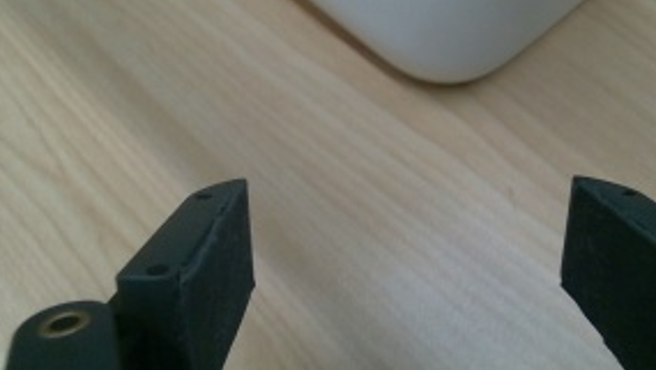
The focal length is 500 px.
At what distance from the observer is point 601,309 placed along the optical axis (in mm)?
83

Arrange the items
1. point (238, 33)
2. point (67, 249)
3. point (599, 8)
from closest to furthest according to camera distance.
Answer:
point (67, 249)
point (238, 33)
point (599, 8)

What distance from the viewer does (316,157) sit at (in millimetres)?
169

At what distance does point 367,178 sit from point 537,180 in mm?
63

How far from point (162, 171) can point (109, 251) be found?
0.029 m

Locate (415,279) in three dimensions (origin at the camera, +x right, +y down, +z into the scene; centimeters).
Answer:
(2.7, 2.9, 15.2)

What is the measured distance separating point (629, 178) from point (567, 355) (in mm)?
77

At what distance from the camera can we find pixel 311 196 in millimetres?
162

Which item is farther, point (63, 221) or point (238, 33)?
point (238, 33)

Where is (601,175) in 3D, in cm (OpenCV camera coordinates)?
(10.3, -0.3, 18.0)

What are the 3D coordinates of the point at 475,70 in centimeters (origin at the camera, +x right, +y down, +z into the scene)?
(5.2, -4.0, 17.1)

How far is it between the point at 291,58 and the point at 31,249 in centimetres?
10.5

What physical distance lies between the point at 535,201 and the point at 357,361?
8.4 cm

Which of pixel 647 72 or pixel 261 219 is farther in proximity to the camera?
pixel 647 72

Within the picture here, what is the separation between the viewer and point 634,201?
83 millimetres

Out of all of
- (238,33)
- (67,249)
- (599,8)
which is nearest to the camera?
(67,249)

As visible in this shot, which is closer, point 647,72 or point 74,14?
point 74,14

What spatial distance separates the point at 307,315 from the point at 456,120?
9.1cm

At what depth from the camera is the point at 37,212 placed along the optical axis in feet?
0.488

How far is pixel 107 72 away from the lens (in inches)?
6.91

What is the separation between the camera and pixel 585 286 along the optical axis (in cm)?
8.8

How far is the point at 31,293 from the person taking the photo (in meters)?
0.138

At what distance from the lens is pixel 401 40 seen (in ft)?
0.550
